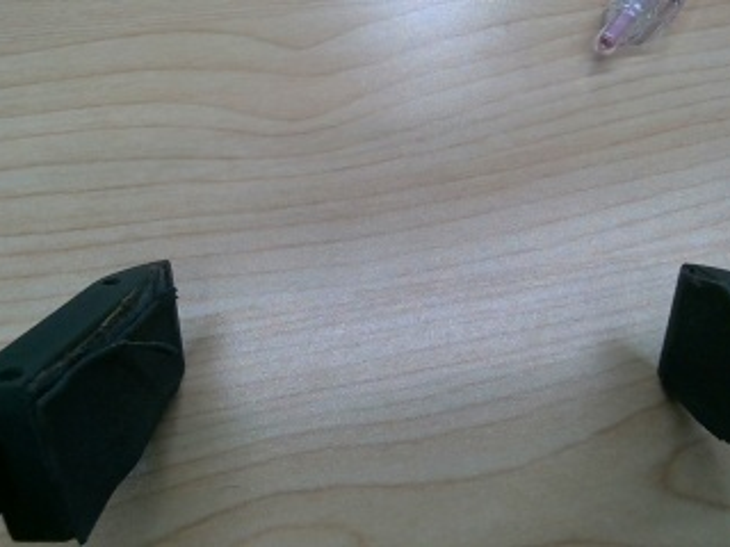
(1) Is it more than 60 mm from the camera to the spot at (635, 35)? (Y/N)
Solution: Y
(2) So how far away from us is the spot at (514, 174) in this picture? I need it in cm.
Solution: roughly 11.4 cm
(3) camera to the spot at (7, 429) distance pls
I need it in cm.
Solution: roughly 5.6 cm
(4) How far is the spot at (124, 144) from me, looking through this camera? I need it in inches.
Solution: roughly 4.7 in
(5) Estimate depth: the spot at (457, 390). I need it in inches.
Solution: roughly 3.7 in
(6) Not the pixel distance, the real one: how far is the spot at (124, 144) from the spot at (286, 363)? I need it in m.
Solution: roughly 0.069 m
